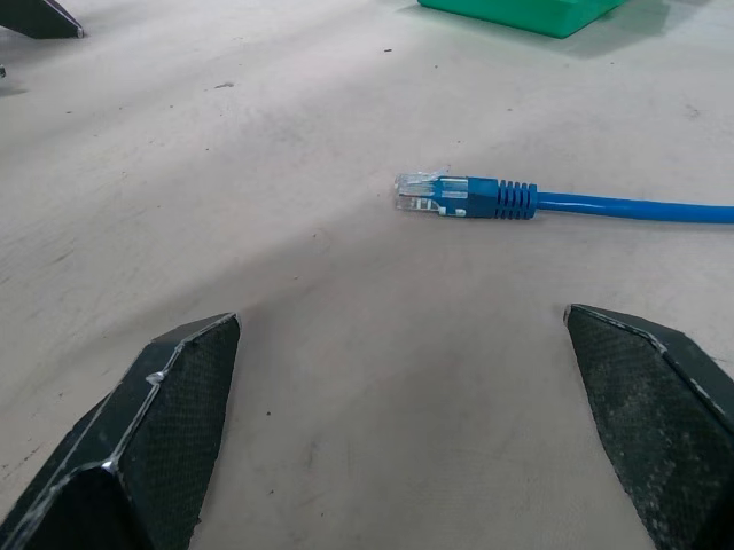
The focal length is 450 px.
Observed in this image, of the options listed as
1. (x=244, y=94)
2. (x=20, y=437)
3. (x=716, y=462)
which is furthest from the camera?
(x=244, y=94)

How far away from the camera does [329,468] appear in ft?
0.29

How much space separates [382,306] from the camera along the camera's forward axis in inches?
4.40

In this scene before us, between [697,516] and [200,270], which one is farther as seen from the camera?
[200,270]

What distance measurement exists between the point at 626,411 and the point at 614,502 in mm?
19

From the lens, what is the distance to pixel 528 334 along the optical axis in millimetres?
105

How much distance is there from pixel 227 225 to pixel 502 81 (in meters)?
0.13

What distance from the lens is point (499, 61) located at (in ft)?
0.67

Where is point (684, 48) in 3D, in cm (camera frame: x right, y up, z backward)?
(14.7, 10.3, -20.4)

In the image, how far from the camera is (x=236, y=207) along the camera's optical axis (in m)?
0.14

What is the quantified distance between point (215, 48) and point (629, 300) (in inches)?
8.77

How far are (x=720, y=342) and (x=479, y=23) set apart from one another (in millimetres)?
201

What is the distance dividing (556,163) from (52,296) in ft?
0.50

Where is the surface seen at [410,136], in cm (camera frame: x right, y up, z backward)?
(1.8, 5.0, -16.3)

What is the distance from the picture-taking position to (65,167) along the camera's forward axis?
16.2 centimetres

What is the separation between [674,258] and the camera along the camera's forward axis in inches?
4.59

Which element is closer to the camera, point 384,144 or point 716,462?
point 716,462

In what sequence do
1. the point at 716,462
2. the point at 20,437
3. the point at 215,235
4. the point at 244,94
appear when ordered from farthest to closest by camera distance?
1. the point at 244,94
2. the point at 215,235
3. the point at 20,437
4. the point at 716,462

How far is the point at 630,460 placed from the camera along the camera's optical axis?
0.07 metres

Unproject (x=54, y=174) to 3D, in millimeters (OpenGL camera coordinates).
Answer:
(-109, 36, -159)

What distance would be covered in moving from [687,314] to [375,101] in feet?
0.43

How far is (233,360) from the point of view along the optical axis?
10.2 centimetres

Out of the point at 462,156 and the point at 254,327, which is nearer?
the point at 254,327
